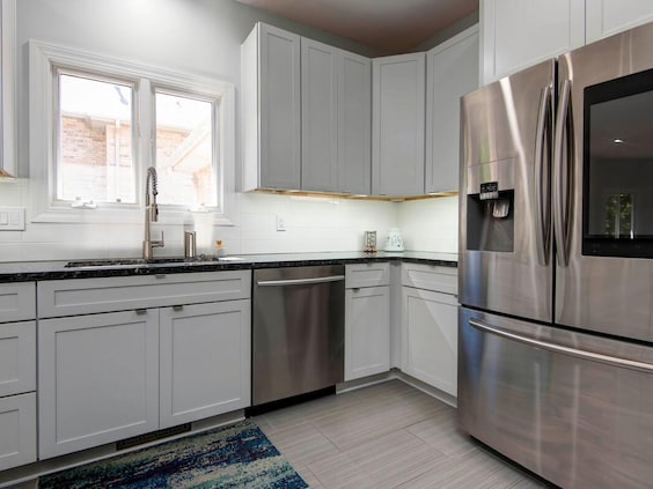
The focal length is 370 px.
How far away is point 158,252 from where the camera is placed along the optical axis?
2.41 metres

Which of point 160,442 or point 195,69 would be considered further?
point 195,69

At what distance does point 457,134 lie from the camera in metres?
2.65

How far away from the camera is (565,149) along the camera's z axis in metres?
1.50

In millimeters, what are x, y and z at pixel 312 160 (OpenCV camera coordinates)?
(-108, -619, 2699)

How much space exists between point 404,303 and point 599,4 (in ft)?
6.16

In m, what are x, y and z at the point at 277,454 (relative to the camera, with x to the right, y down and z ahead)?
(-0.25, 1.06, 1.84)

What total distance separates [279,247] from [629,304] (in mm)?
2138

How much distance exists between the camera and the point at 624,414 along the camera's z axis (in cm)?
137

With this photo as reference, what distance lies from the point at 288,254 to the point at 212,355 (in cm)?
102

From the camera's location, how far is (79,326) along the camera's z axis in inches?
65.5

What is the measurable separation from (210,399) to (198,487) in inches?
18.3

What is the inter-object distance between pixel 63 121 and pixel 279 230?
1.56 metres

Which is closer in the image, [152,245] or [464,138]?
[464,138]

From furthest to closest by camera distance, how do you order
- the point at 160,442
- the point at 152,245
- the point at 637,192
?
the point at 152,245 > the point at 160,442 > the point at 637,192

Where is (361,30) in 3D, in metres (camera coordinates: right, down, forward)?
(0.30, -1.81, 3.13)

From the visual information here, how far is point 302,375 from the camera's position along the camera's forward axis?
232 cm

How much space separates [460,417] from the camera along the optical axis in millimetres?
2024

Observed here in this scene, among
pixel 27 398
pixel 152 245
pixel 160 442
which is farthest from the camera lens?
pixel 152 245

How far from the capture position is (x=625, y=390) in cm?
136

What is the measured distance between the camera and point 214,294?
6.62ft

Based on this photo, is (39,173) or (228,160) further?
(228,160)

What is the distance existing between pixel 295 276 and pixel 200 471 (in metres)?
1.10
